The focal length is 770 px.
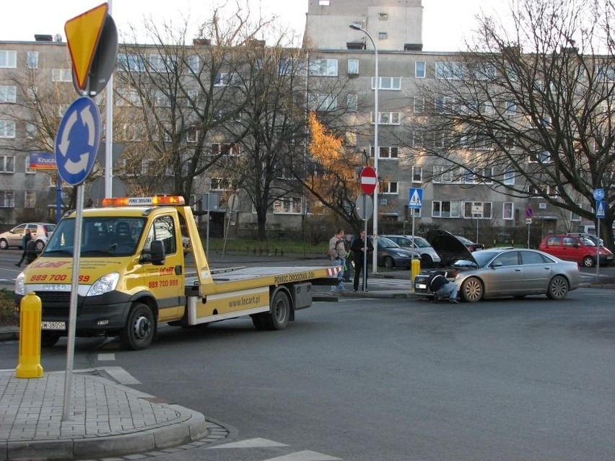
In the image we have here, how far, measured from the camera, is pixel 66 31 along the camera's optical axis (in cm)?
625

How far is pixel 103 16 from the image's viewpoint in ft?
19.8

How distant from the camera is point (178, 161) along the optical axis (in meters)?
39.2

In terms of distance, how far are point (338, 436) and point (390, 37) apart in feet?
240

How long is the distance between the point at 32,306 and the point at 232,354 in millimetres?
3637

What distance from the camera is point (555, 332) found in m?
14.6

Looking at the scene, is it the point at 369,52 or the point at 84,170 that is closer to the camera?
the point at 84,170

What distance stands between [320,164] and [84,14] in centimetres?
3844

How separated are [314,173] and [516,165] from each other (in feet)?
52.6

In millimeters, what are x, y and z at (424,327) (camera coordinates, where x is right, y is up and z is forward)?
(2327, -1919, 15266)

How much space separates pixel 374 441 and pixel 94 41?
4.01m

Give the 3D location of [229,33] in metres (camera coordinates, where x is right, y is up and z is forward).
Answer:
(-4.06, 10.32, 40.28)

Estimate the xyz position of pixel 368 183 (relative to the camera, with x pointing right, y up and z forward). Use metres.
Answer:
(1.84, 1.42, 23.27)

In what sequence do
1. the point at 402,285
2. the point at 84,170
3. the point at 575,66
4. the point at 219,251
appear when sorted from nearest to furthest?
the point at 84,170 < the point at 402,285 < the point at 575,66 < the point at 219,251

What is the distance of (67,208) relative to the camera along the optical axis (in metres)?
43.7

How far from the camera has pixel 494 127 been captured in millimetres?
30875

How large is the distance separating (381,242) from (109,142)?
19.6 metres

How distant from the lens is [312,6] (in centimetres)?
7731

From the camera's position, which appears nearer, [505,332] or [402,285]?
[505,332]

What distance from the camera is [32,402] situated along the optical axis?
7.12 meters

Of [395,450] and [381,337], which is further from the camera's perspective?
[381,337]

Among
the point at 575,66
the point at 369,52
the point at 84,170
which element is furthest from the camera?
the point at 369,52

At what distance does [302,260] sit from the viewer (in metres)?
38.7
